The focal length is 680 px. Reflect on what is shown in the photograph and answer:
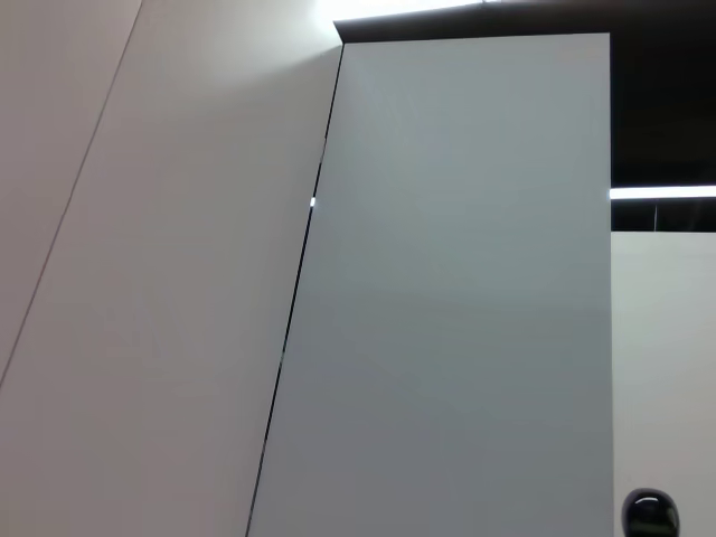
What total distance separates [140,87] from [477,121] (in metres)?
0.530

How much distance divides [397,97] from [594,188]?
13.11 inches

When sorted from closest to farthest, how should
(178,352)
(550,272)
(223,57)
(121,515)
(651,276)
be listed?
(121,515), (178,352), (223,57), (550,272), (651,276)

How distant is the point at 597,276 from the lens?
0.828 m

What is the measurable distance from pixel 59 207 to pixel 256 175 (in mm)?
325

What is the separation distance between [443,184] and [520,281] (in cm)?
18.7

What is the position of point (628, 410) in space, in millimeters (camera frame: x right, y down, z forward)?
(1087, 544, 2694)

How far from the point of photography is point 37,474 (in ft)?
1.650

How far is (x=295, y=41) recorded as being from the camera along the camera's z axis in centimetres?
93.7

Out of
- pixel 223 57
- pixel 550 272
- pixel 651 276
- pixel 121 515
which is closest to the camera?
pixel 121 515

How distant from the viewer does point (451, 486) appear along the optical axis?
2.474 feet

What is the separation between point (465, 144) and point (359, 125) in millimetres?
170

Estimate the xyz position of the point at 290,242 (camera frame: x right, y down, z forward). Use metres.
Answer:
(-0.081, -0.039, 0.910)

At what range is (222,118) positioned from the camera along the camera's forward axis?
0.748 metres

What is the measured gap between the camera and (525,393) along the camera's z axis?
2.563 feet

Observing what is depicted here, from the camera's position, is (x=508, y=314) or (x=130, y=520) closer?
(x=130, y=520)

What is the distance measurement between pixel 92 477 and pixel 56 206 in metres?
0.219

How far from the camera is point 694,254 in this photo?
2933 mm

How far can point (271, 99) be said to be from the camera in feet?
2.831

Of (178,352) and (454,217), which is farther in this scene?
(454,217)

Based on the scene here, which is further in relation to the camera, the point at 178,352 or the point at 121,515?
the point at 178,352

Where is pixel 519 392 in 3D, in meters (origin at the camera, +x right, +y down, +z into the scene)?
(0.194, 0.139, 0.783)

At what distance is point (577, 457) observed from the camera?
0.736 meters
